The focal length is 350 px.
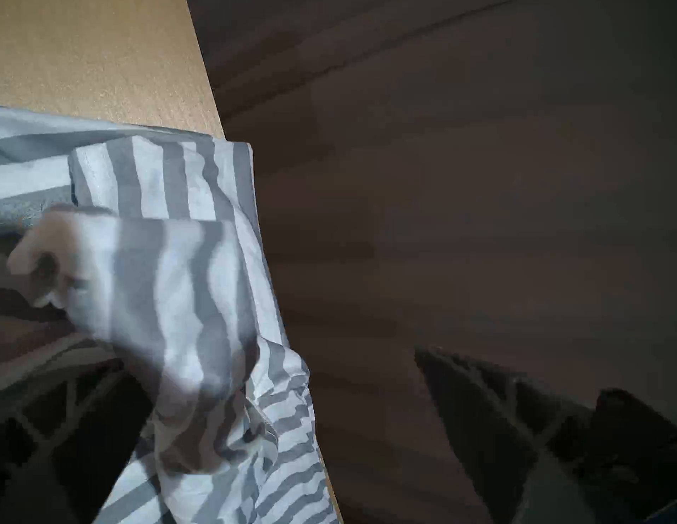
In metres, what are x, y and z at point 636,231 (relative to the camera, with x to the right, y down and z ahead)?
(0.505, -0.050, 0.538)

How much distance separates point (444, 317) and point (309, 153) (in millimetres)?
518

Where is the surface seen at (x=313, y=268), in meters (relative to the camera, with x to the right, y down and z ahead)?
(-0.070, 0.019, 1.016)

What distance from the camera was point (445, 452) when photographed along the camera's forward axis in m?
0.951

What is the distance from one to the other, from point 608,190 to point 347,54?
0.563 metres

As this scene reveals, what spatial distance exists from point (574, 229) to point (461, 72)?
0.345 m

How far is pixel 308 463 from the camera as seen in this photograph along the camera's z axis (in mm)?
299

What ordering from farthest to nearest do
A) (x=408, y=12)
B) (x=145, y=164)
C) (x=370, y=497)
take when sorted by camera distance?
(x=370, y=497) → (x=408, y=12) → (x=145, y=164)

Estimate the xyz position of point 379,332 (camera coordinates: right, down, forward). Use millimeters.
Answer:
(116, 191, 949)

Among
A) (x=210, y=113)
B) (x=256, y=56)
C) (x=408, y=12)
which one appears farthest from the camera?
(x=256, y=56)

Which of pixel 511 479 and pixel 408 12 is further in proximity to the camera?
pixel 408 12

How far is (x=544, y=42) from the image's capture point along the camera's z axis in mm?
517

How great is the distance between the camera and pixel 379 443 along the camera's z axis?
1110 millimetres

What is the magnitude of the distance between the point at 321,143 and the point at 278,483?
2.418 ft

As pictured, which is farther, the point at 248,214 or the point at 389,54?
the point at 389,54

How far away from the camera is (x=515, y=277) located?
68.8cm

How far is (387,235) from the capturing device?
0.825 meters

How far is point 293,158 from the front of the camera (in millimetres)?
903

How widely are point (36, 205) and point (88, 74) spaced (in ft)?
0.270

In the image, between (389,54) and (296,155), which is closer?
(389,54)

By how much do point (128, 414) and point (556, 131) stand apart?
2.272 ft

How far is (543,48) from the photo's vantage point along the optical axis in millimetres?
522

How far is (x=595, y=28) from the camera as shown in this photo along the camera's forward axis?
0.464 meters
